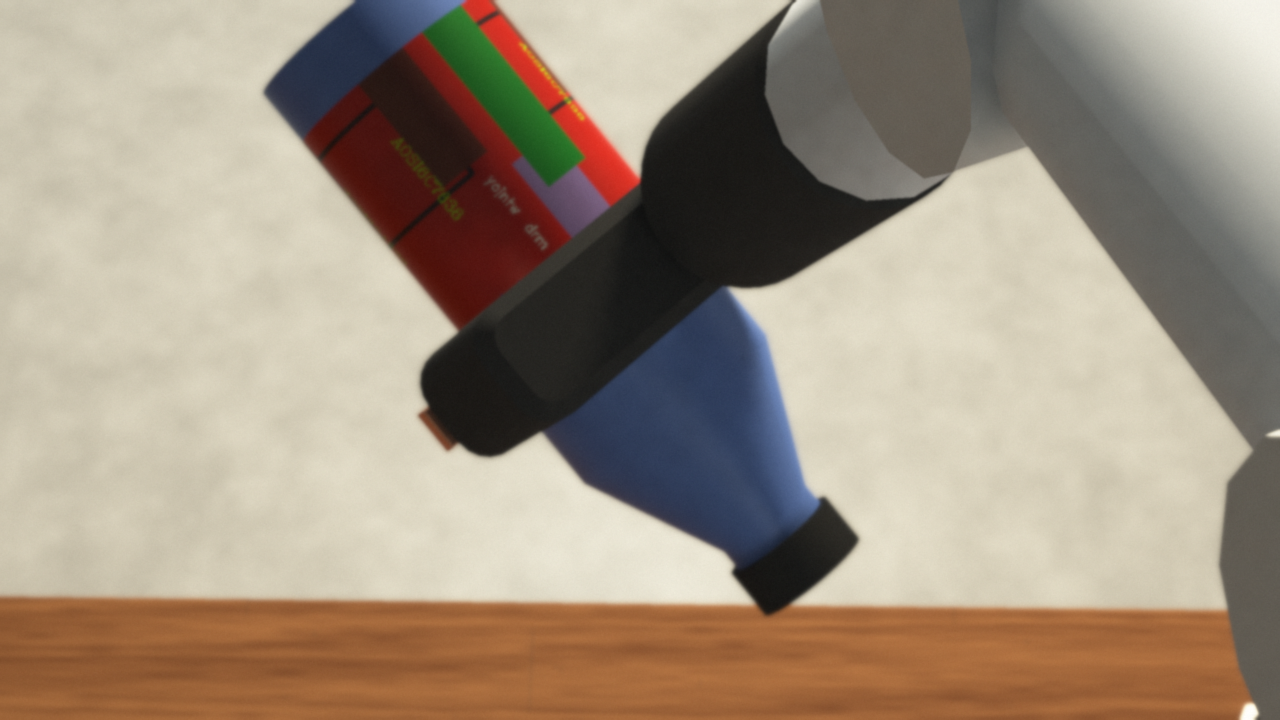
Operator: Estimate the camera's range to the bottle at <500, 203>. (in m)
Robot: ~0.57 meters
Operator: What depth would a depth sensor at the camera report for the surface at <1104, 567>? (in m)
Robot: ~1.88 meters
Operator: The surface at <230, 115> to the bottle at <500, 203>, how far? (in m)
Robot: ~1.64 meters
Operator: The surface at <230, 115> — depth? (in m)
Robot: ~2.17 meters
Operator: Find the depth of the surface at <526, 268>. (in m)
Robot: ~0.57 meters
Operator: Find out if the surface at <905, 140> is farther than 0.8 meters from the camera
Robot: no
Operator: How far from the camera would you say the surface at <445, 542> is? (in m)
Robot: ~1.90 meters
